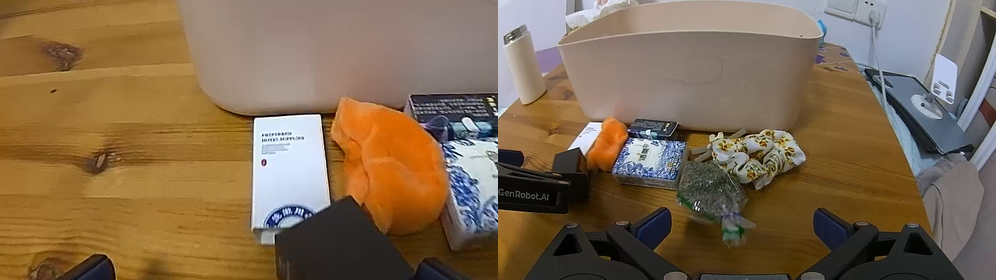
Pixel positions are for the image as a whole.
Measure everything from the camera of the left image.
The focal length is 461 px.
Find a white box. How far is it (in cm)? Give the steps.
Pixel: (288, 173)
Edge pixels: (252, 179), (328, 179)
Apparent size = 328 - 252 = 76 px
True size ≈ 3.2 cm
Distance from the camera = focal length × true size / apparent size = 461 × 3.2 / 76 = 19.4 cm
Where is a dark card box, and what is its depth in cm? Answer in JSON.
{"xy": [460, 110], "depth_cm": 20.2}
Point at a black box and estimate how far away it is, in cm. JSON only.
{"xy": [340, 273], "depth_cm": 14.6}
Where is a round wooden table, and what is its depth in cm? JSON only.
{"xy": [19, 150], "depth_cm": 23.2}
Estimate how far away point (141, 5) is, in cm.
32.3
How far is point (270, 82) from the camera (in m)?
0.206
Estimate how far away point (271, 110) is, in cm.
22.2
